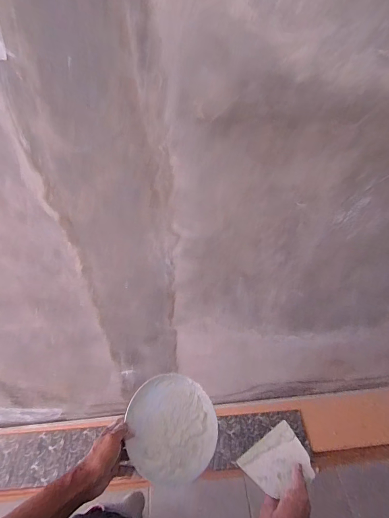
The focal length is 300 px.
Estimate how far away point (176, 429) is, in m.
0.555
